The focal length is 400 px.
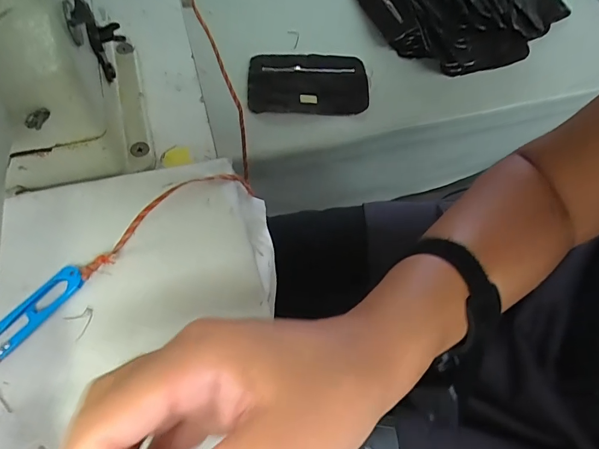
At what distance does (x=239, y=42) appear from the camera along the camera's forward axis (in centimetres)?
96.2

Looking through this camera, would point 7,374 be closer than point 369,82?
Yes

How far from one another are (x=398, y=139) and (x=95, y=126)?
1.675 ft

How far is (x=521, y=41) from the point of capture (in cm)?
71.0

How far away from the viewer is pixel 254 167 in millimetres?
643

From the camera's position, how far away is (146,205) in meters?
0.31

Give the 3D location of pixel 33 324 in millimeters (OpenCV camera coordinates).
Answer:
(-177, 67, 268)

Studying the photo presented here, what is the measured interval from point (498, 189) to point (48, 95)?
311mm

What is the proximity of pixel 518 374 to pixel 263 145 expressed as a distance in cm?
43.3

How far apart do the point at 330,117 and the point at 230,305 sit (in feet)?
1.42

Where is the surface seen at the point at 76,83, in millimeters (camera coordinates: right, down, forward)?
(-140, -88, 252)

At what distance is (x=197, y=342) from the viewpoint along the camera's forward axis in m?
0.15

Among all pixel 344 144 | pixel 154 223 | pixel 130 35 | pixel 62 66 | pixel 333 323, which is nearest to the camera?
pixel 333 323

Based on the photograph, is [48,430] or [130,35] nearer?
[48,430]

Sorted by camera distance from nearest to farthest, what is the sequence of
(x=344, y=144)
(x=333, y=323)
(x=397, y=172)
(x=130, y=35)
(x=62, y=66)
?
(x=333, y=323) → (x=62, y=66) → (x=130, y=35) → (x=344, y=144) → (x=397, y=172)

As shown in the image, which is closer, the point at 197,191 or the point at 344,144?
the point at 197,191

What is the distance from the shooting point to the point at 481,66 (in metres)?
0.70

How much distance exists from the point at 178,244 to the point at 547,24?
0.86m

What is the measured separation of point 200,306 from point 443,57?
0.61 metres

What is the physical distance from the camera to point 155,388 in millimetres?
146

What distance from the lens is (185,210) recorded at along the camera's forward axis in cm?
31.2

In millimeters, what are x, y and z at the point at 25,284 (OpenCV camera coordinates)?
(-192, 42, 283)

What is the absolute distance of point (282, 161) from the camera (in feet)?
2.08
